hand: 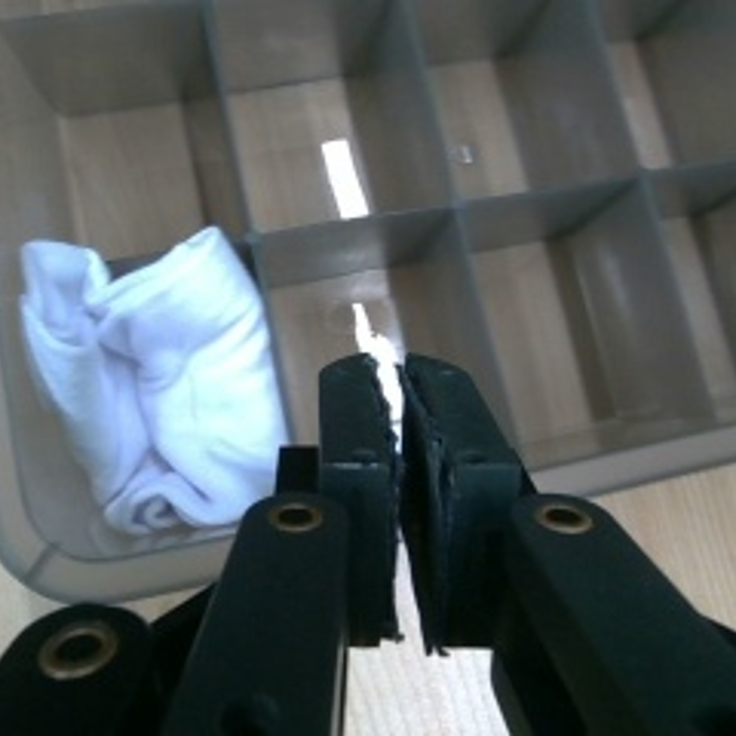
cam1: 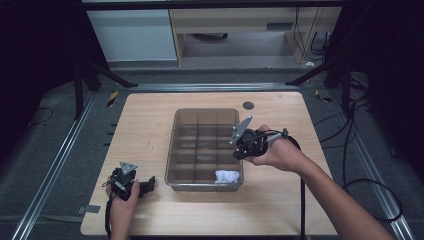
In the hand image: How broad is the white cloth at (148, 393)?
About 2.3 inches

